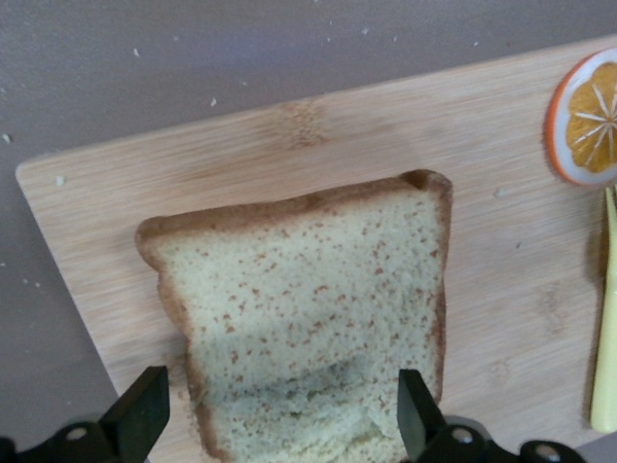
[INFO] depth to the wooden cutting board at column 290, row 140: 150 mm
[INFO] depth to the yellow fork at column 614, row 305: 209 mm
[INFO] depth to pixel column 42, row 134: 143 mm
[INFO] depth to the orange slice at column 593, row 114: 171 mm
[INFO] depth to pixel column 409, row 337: 171 mm
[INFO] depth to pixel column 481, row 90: 161 mm
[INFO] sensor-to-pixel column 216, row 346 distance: 151 mm
